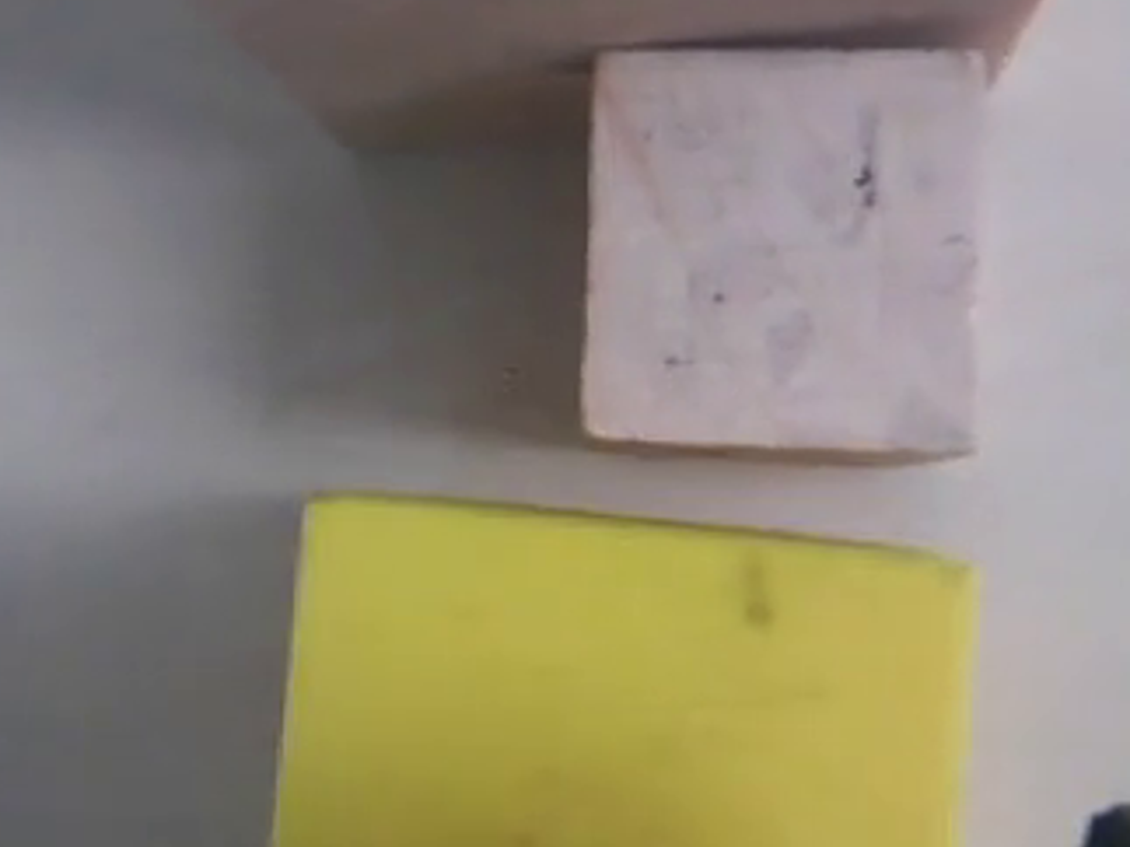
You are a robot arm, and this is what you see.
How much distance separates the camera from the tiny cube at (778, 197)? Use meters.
The depth is 0.172 m.

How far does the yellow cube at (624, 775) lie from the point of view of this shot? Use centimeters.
15.3 cm or so.

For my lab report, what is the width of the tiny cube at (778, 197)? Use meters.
I'd estimate 0.037 m.

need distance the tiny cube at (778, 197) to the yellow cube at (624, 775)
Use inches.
About 2.4 in, straight-line.

